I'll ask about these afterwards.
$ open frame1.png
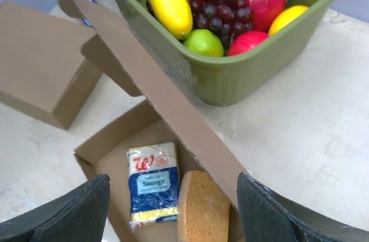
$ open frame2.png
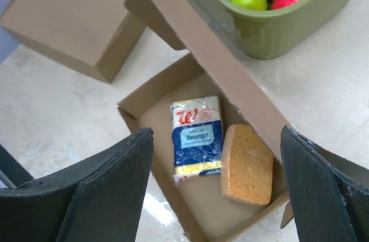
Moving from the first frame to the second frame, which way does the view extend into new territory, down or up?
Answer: Down
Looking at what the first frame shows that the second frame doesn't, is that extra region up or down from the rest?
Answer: Up
